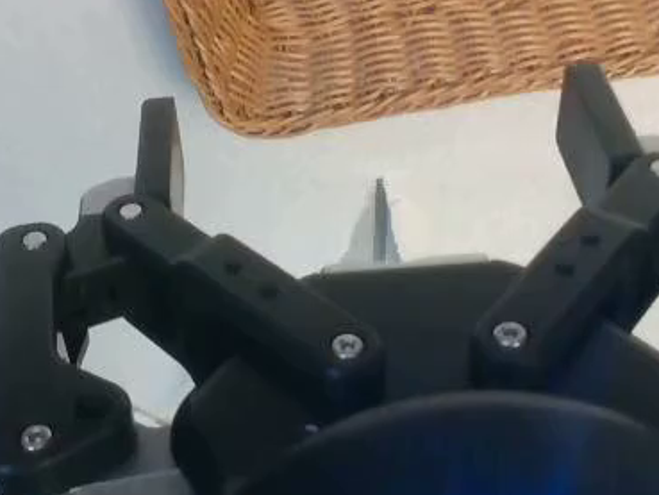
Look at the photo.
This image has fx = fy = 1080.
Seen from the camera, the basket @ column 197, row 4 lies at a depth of 54.3 centimetres.
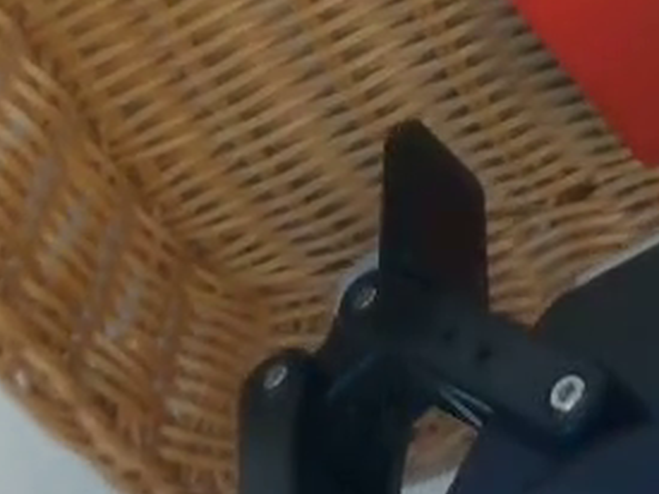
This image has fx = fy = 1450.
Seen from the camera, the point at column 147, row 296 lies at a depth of 36.1 centimetres.
